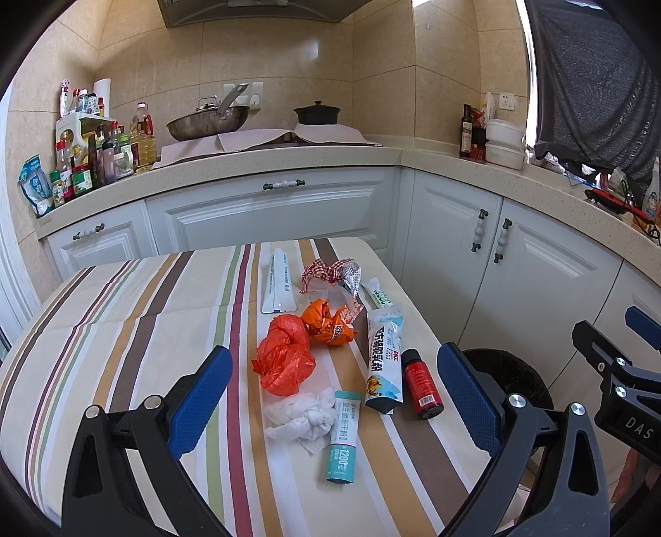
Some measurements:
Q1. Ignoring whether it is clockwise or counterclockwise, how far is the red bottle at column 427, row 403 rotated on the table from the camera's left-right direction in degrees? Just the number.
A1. 81

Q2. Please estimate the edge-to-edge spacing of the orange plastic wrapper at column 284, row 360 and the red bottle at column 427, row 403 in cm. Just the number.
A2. 8.1

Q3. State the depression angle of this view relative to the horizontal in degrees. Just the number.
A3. 29

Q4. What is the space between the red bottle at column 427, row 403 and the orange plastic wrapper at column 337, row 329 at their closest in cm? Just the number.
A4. 5.2

